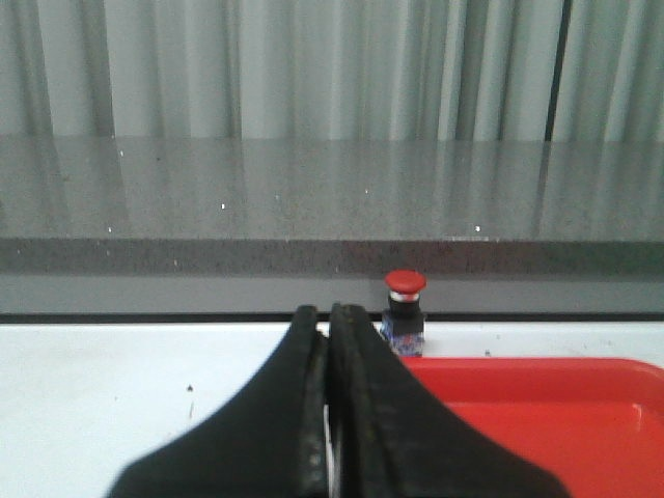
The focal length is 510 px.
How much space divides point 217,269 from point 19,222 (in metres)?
0.227

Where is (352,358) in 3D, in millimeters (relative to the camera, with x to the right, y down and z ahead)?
(4, 25, 95)

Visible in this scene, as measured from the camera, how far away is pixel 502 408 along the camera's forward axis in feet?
1.354

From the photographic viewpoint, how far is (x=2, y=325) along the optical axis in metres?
0.540

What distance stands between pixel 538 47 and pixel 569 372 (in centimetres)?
74.3

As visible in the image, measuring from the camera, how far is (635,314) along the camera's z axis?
1.837 feet

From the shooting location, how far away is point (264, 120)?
100.5 centimetres

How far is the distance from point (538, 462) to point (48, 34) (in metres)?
1.055

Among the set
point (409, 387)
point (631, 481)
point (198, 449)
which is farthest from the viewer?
point (631, 481)

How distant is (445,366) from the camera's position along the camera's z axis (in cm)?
41.9

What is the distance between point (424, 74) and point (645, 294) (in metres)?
0.578

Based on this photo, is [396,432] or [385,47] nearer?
[396,432]

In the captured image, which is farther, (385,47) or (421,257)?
(385,47)

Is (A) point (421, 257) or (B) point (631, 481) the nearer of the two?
(B) point (631, 481)

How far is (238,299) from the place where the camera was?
54.7 cm

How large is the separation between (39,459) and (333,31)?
804 millimetres

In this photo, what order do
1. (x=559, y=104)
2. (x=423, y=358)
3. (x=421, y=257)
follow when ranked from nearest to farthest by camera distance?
(x=423, y=358) → (x=421, y=257) → (x=559, y=104)

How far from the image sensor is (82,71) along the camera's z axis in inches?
39.63

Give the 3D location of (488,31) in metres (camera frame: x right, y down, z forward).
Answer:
(0.295, -0.369, 0.973)

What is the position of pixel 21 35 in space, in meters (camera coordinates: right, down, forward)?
(-0.601, -0.367, 0.988)

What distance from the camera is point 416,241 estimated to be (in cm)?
52.0

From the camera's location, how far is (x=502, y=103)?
103.0cm

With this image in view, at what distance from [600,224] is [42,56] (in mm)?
1021
